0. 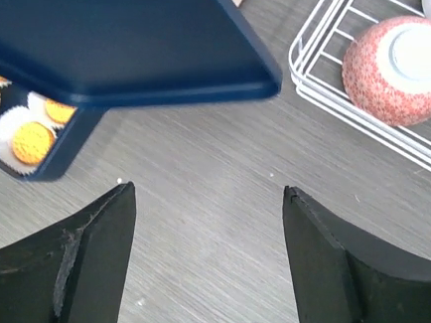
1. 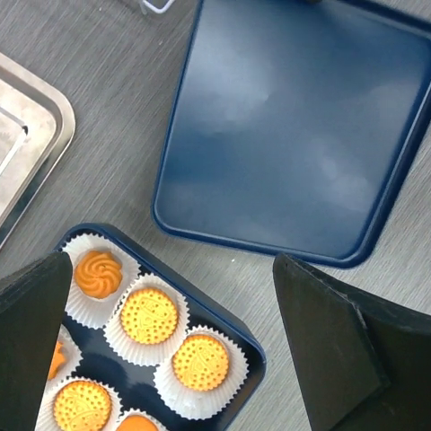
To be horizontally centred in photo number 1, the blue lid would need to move left.
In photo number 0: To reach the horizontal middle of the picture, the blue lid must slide right.
